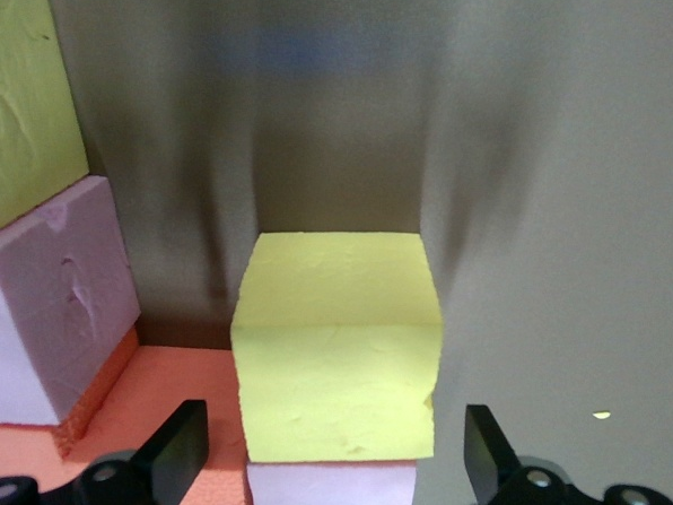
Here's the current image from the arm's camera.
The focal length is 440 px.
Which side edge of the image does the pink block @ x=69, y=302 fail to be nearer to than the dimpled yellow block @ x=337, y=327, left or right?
Right
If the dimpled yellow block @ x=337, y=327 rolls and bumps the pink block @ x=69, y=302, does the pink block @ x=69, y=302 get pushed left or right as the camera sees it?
Left
